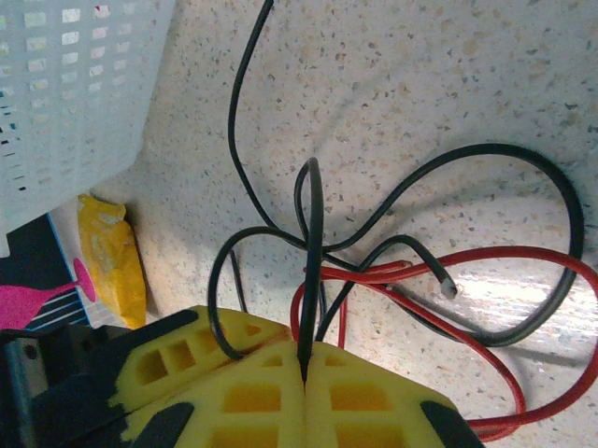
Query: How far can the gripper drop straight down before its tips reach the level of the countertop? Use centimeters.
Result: 7.0
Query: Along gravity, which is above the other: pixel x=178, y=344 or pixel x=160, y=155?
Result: pixel x=178, y=344
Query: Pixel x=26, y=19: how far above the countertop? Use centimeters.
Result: 7.9
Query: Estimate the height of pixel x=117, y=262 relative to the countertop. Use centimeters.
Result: 2.7
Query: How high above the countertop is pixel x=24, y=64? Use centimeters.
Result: 8.1
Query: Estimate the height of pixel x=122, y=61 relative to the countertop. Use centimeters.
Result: 3.5
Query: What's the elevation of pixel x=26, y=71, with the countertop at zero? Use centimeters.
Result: 8.1
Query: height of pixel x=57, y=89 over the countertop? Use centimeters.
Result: 6.8
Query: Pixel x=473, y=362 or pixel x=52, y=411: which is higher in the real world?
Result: pixel x=52, y=411
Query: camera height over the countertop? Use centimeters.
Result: 12.2
